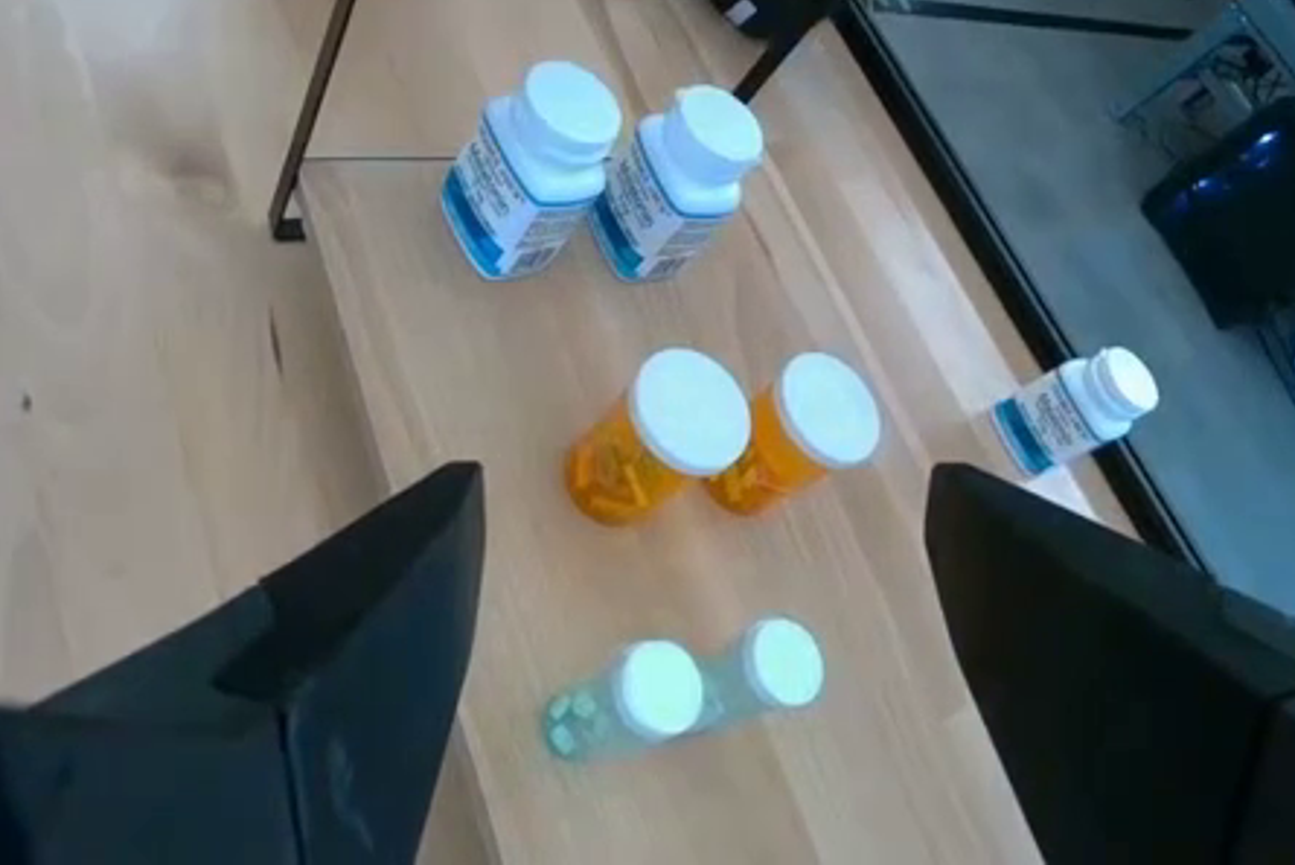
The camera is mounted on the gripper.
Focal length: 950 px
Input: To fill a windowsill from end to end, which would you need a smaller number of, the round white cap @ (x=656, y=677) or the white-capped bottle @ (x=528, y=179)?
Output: The white-capped bottle
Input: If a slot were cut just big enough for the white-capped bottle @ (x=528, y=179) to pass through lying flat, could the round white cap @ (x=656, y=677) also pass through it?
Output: Yes
